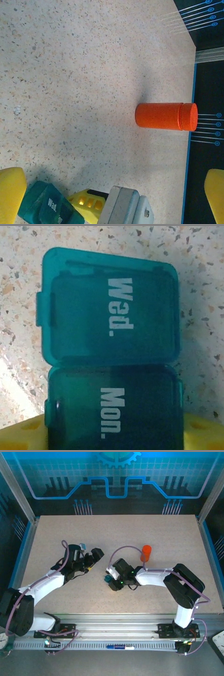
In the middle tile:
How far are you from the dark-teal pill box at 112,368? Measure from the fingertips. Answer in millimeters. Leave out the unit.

29

